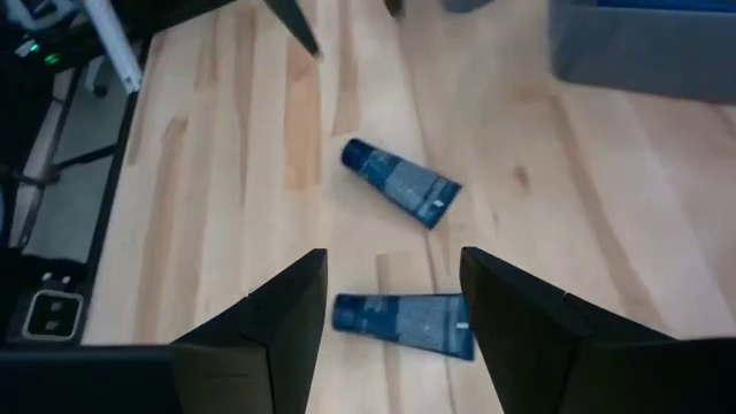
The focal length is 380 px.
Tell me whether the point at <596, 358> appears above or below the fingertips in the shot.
In the shot, the point at <596, 358> is below the fingertips.

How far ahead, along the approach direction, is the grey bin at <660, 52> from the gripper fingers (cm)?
Along where the gripper points, the separation between its tips and the grey bin at <660, 52> is 17.4 cm.

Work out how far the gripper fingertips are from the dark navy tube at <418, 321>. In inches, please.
The distance from the fingertips to the dark navy tube at <418, 321> is 6.7 in.

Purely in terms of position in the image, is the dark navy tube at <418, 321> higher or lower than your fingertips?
In the image, the dark navy tube at <418, 321> appears lower than the fingertips.

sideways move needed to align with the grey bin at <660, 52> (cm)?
The left/right displacement of the grey bin at <660, 52> relative to the tool tip is 18.7 cm right.

